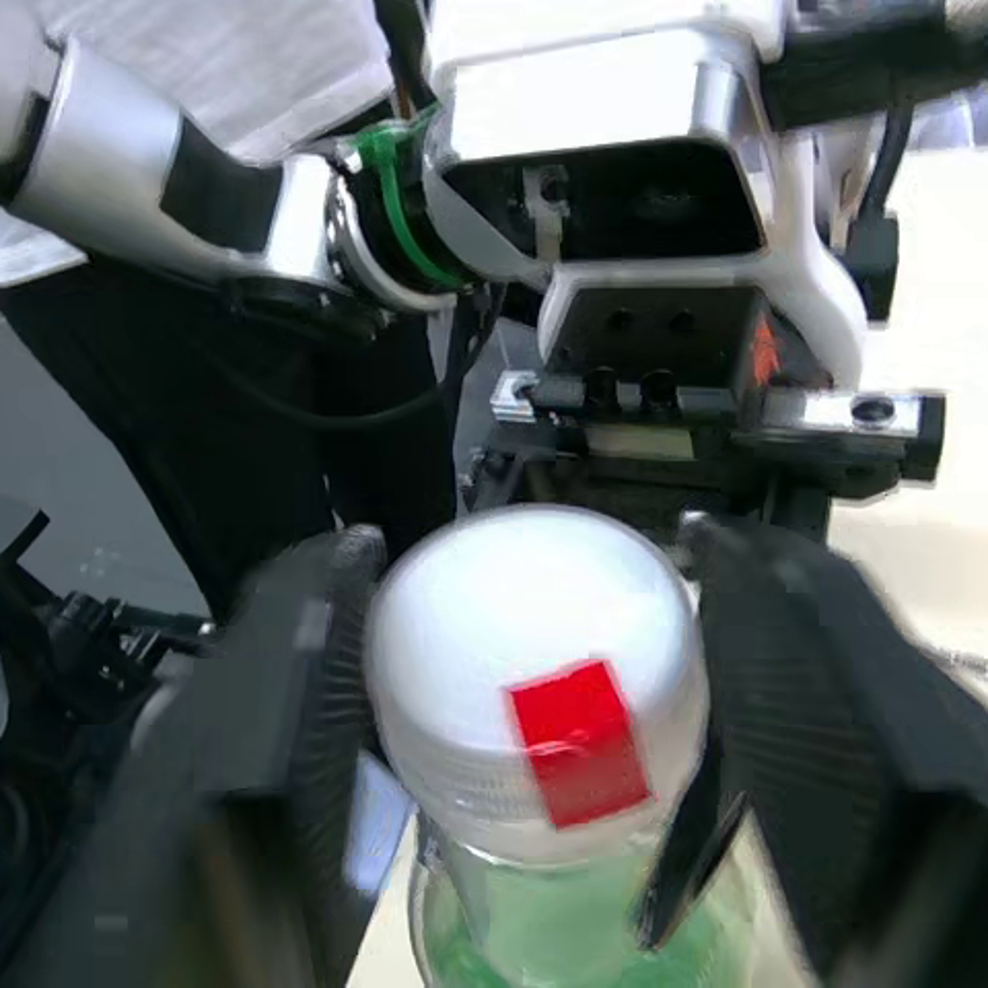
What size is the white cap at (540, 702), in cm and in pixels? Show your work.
Real size ≈ 4.1 cm
Edge pixels: (509, 508), (566, 860)
Size in the image = √((566 − 509)² + (860 − 508)²) = 357 px
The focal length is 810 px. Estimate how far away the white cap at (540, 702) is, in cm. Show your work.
Distance from the camera = focal length × real size ÷ size in the image = 810 × 4.1 ÷ 357 = 9.3 cm
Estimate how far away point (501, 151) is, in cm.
11.3
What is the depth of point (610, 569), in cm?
9.4
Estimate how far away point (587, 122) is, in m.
0.10
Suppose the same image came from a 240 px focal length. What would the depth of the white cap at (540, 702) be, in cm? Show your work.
Distance from the camera = focal length × real size ÷ size in the image = 240 × 4.1 ÷ 357 = 2.8 cm
